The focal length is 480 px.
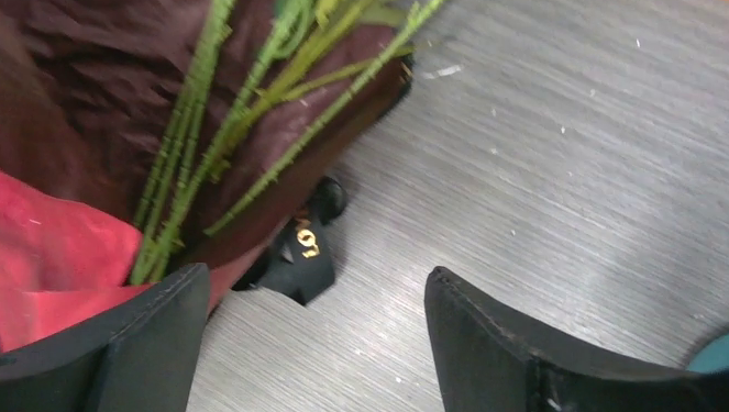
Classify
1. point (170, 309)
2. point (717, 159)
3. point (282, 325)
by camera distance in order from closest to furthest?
point (170, 309) → point (717, 159) → point (282, 325)

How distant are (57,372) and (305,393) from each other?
0.316 metres

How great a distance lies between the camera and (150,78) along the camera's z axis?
0.347 m

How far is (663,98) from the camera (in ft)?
0.969

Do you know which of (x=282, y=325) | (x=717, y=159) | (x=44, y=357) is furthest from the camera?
(x=282, y=325)

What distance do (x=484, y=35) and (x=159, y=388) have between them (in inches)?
11.17

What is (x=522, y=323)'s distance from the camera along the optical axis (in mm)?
98

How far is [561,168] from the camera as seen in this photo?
30.9cm

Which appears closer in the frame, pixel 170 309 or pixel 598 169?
pixel 170 309

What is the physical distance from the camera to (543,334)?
0.093m

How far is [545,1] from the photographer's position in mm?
303

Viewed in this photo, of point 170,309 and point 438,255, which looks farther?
point 438,255

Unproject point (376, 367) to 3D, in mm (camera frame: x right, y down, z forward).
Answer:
(8, 117, 343)

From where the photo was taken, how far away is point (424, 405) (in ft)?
1.111

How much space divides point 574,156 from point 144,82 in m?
0.305

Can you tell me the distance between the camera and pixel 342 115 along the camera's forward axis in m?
0.316

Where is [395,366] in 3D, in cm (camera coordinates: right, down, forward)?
(2.1, 11.5, 34.0)

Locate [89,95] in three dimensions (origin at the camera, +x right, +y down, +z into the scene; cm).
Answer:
(-20.7, -8.4, 34.1)

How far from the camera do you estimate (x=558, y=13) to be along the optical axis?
0.302 metres

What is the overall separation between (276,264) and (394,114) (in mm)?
128

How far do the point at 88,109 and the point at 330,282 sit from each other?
22.5 cm

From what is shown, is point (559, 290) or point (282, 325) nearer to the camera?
point (559, 290)
